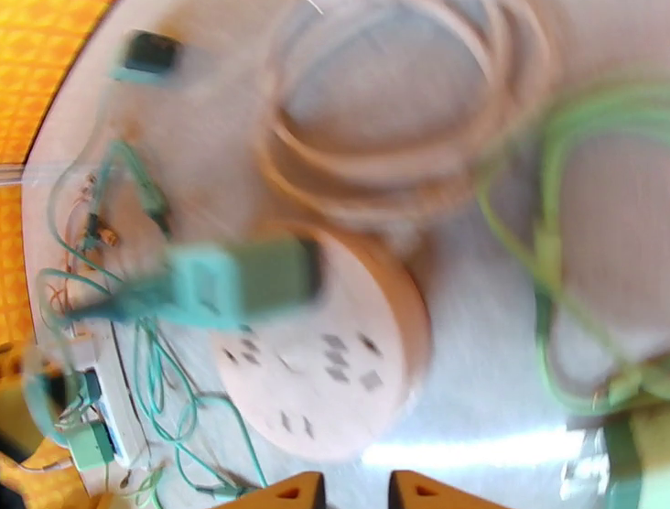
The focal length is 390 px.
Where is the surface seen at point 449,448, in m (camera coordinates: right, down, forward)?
(0.049, 0.084, 0.146)

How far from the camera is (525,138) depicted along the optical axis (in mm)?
124

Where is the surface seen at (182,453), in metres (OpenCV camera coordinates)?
(-0.128, 0.159, 0.265)

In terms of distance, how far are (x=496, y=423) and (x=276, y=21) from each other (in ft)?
0.74

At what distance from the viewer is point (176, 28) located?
234 mm

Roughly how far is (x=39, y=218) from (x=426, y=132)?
1.948ft

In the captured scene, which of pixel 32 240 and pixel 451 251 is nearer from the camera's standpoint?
pixel 451 251

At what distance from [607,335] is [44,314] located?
69.1cm

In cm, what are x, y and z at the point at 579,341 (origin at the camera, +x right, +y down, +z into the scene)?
(8.9, 3.0, 11.7)

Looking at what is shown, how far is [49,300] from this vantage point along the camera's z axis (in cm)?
44.7

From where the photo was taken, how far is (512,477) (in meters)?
0.13

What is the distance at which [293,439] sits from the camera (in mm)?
156

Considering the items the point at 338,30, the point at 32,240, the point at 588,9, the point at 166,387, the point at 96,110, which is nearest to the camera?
the point at 588,9

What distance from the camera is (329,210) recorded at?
172 mm

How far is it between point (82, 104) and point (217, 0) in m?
0.25

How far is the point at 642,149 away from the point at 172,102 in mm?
269

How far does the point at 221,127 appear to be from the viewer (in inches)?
8.12

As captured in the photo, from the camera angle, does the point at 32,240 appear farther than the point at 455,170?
Yes

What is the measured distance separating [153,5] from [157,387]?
1.095ft

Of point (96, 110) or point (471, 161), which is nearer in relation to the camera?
point (471, 161)

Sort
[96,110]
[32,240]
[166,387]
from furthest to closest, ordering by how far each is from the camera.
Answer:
[32,240]
[96,110]
[166,387]

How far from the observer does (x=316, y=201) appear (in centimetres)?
17.5

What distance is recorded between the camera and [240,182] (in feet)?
0.66
